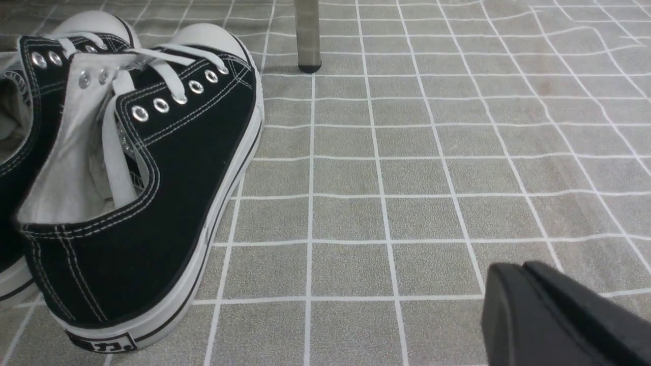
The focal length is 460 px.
1. Say which is more distant from the camera: pixel column 78, row 84 or pixel column 535, row 109.
a. pixel column 78, row 84
b. pixel column 535, row 109
b
2. distance camera the shoes at pixel column 147, row 177
a. 9.0in
b. 5.5in
c. 3.4in
d. 14.6in
a
3. what is distance of pixel column 310, row 285 to the camera
a. 10.0in
b. 3.1in
c. 6.8in
d. 4.6in
a
4. Could you tell me how far apart pixel column 78, row 84 and pixel column 535, row 109 really are?
a. 6.4in
b. 1.5in
c. 3.1in
d. 13.4in
d
5. From the camera, how far is pixel column 581, row 93?
a. 3.6in
b. 5.9in
c. 16.1in
d. 9.8in
c
